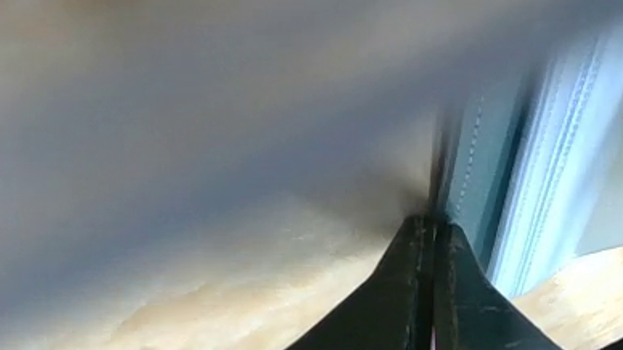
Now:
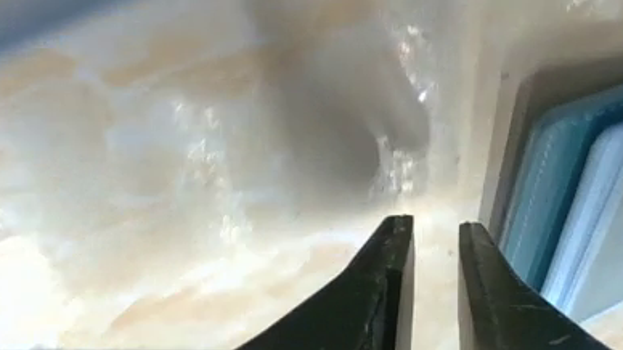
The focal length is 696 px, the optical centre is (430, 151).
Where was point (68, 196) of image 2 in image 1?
[92, 168]
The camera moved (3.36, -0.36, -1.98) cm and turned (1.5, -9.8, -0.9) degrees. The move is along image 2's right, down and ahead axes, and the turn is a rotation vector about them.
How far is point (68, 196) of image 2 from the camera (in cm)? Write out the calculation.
In image 1: (92, 168)
Lens distortion: small
Without the rotation = (92, 168) rotated by (-1.5, 9.8, 0.9) degrees = (229, 181)
Parallax in x = 229 - 68 = 161 px
Pixels from centre = 229 - 430 = -201 px
Depth = (focal length * move right - pixels from centre * move ahead) / parallax = (696 * 3.36 - (-201) * (-1.98)) / 161 = (2338.56 - 397.98) / 161 = 1940.58 / 161 = 12.1 cm
